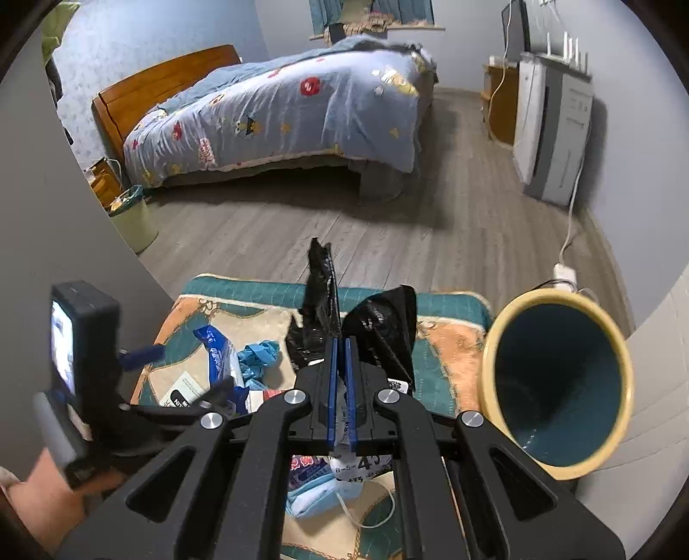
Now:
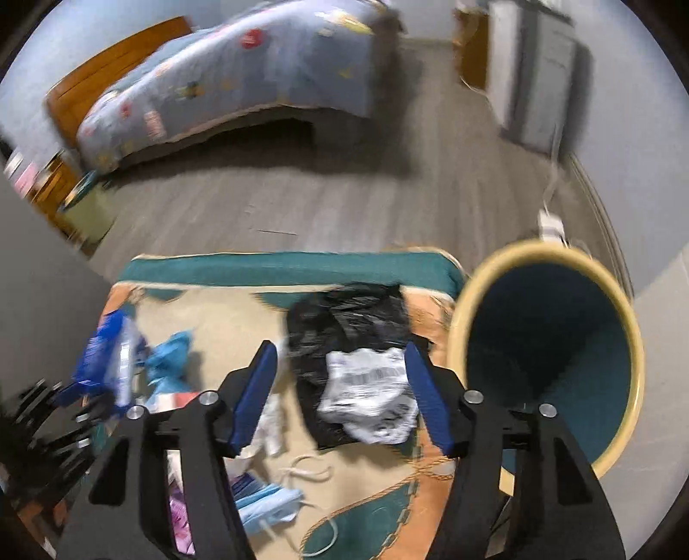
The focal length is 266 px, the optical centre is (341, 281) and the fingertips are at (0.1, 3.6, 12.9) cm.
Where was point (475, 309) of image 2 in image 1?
[501, 339]
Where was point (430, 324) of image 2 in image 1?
[468, 349]
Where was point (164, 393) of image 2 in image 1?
[254, 390]
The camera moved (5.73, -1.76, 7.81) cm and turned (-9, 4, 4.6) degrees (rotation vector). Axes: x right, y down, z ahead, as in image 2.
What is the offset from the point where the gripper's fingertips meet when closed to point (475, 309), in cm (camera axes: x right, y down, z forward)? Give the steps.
Same point in image 1: (501, 339)
Lens distortion: too large to triangulate
Estimated depth ~ 20.9 cm
Right of the camera ~ 11.7 cm
Down from the camera ~ 2.4 cm
From the fingertips = (right, down, depth) - fingertips = (11.7, 2.4, 20.9) - (0.1, 3.6, 12.9) = (11.6, -1.2, 8.0) cm
Is that point where the fingertips would close? no
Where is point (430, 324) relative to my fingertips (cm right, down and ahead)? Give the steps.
Same point in image 1: (468, 349)
Lens distortion: too large to triangulate
Estimated depth ~ 22.6 cm
Right of the camera ~ 8.0 cm
Down from the camera ~ 3.8 cm
From the fingertips = (right, down, depth) - fingertips = (8.0, 3.8, 22.6) - (0.1, 3.6, 12.9) = (7.9, 0.2, 9.7) cm
Is that point where the fingertips would close? no
